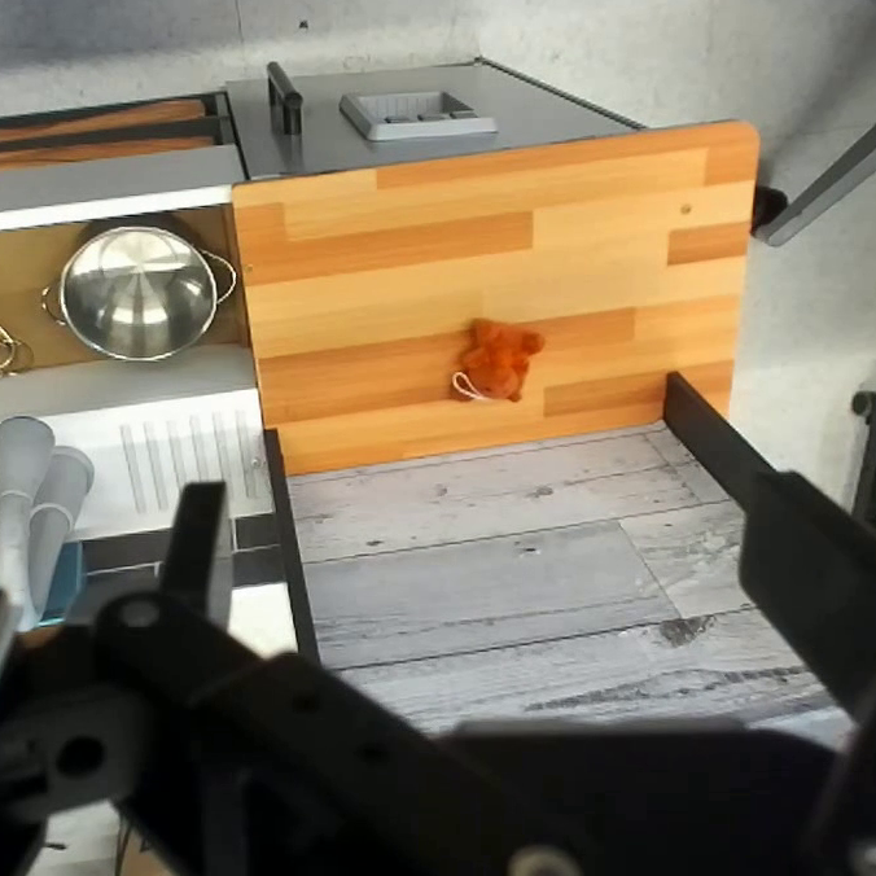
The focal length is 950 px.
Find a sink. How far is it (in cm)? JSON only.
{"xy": [12, 202], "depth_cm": 70.8}
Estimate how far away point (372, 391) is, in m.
0.757
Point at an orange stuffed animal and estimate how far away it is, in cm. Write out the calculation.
Pixel: (503, 358)
Endpoints: (483, 401), (510, 324)
Apparent span = sqrt((510 - 483)^2 + (401 - 324)^2) = 82 px
True span ≈ 6.4 cm
Distance = focal length * true span / apparent span = 950 * 6.4 / 82 = 74.1 cm
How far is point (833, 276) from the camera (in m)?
1.351
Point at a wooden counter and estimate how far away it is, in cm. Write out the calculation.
Pixel: (388, 217)
Endpoints: (248, 332), (744, 267)
Apparent span = sqrt((744 - 248)^2 + (332 - 267)^2) = 500 px
True span ≈ 39.0 cm
Distance = focal length * true span / apparent span = 950 * 39.0 / 500 = 74.1 cm
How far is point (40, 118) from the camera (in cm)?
111.0
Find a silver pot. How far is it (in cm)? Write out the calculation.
Pixel: (139, 294)
Endpoints: (56, 293), (218, 293)
Apparent span = 218 - 56 = 162 px
True span ≈ 12.6 cm
Distance = focal length * true span / apparent span = 950 * 12.6 / 162 = 73.9 cm
